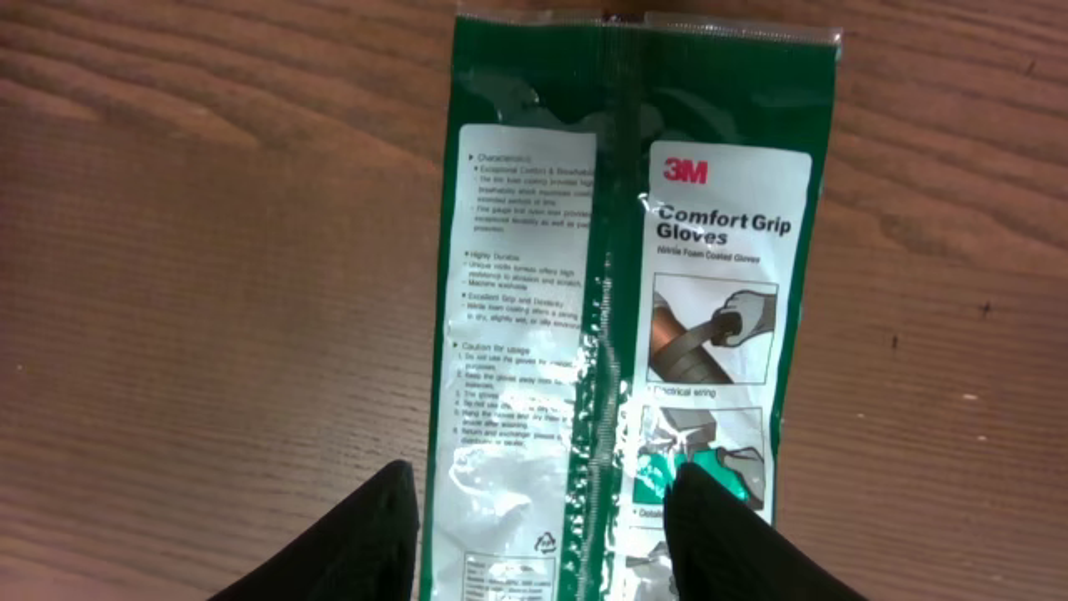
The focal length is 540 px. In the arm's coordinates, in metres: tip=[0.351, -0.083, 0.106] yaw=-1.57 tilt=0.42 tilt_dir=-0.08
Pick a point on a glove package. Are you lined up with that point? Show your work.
Glove package: at (639, 124)
Going straight down, the gripper lands at: (525, 382)
Error right in the image ≈ 0.040 m
Error up in the image ≈ 0.093 m
Image right, in the arm's axes = (cos(yaw), sin(yaw)) = (cos(-1.57), sin(-1.57)) = (0.001, -1.000)
Image up, in the arm's axes = (-sin(yaw), cos(yaw)) = (1.000, 0.001)
Move = error right * image right + error up * image up = 0.040 * (0.001, -1.000) + 0.093 * (1.000, 0.001) = (0.093, -0.040) m
New position = tip + move = (0.351, -0.083) + (0.093, -0.040) = (0.444, -0.123) m
Distance to move = sqrt(0.093^2 + (-0.040)^2) = 0.101 m
Lined up (within 0.02 m)? 0.101 >= 0.02, so no
